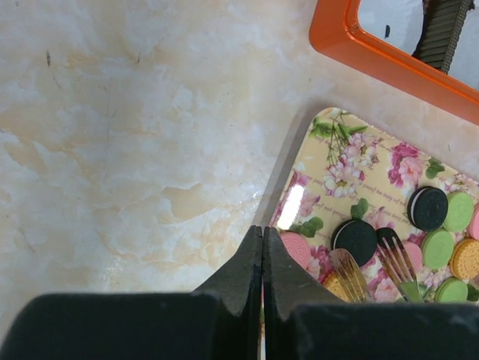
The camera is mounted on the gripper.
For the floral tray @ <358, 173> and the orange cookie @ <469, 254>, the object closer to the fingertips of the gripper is the floral tray.
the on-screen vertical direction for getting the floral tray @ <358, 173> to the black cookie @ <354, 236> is down
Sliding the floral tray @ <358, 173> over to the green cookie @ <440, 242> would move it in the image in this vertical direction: down.
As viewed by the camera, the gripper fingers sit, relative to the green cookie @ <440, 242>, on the left.
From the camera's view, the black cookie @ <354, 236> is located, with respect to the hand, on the right.
